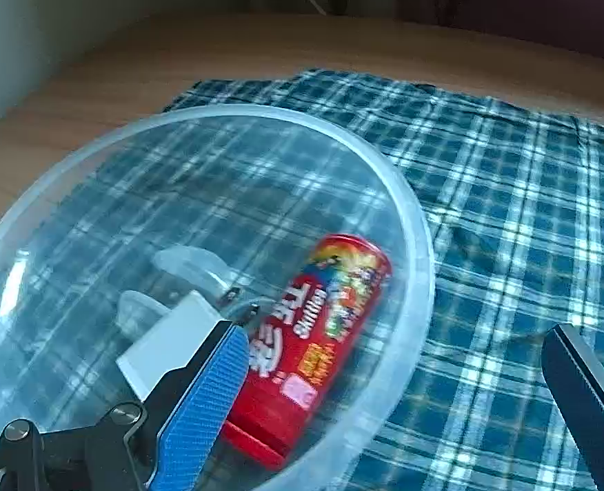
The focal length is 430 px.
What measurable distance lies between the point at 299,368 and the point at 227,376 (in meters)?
0.032

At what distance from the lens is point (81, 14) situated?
0.458 meters

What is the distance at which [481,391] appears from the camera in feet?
0.463

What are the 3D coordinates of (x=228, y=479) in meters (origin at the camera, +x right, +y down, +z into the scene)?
(-0.030, 0.082, 0.134)

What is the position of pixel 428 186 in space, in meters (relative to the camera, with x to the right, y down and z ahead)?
(0.068, -0.032, 0.221)

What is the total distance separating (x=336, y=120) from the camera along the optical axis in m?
0.276

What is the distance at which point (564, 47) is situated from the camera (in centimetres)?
39.3

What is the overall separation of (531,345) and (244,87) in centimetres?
28.5

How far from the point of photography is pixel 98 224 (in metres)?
0.237

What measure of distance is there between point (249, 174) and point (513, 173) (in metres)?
0.155

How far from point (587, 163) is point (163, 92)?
34.5 cm

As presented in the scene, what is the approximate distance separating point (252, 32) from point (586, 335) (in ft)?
1.465

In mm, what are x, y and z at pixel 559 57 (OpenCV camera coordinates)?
(250, -188, 336)

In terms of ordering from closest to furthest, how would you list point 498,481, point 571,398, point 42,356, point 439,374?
point 571,398
point 498,481
point 439,374
point 42,356

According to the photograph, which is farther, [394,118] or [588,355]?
[394,118]

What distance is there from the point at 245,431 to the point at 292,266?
91 millimetres

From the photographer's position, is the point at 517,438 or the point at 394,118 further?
the point at 394,118

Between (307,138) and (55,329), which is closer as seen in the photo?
(55,329)

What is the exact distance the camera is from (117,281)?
0.668 ft

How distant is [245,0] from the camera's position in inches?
26.61

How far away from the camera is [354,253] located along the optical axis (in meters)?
0.158

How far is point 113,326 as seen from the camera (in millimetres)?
185

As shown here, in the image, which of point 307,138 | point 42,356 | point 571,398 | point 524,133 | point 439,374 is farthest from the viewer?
point 524,133
